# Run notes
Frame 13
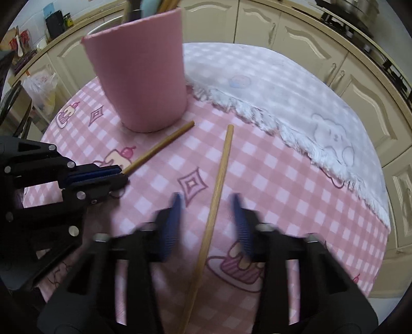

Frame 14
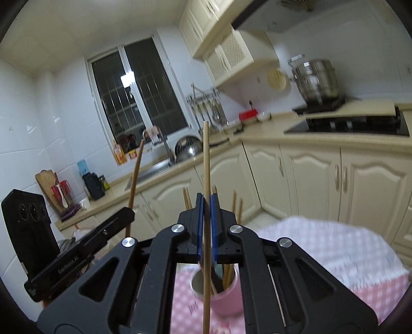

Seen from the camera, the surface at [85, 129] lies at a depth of 49 inches.
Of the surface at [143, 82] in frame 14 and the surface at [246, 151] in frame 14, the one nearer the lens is the surface at [246, 151] in frame 14.
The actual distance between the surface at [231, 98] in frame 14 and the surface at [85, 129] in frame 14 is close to 66 inches.
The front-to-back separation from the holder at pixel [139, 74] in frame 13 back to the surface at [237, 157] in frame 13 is 2 inches.
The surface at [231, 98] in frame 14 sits 70 inches from the camera.
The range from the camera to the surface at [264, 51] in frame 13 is 9 inches.
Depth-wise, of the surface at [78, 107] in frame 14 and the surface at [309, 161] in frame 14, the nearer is the surface at [309, 161] in frame 14.
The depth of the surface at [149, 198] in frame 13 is 5 inches.
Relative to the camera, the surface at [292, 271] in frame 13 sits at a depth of 4 inches.
